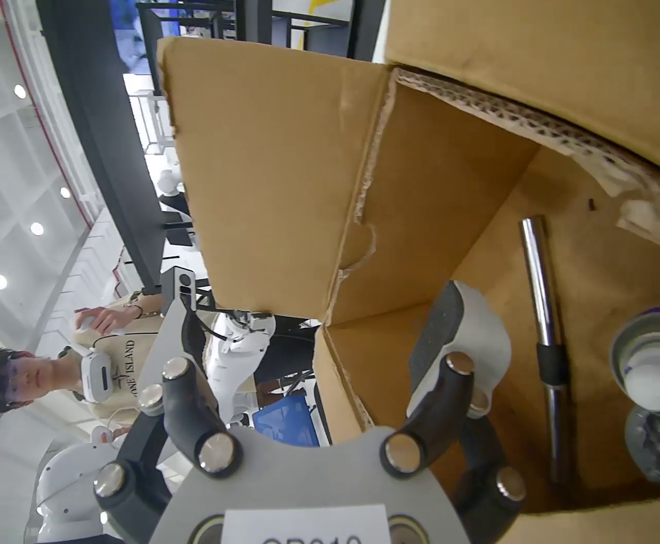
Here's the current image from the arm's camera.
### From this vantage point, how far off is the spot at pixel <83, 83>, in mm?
380 mm.

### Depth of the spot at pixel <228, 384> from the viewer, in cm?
51.0 cm.

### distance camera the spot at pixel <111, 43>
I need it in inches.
19.2 in.

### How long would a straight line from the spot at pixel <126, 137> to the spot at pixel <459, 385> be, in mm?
779 mm.

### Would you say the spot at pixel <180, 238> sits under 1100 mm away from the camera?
No.

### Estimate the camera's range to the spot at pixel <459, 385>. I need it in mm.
64 mm.

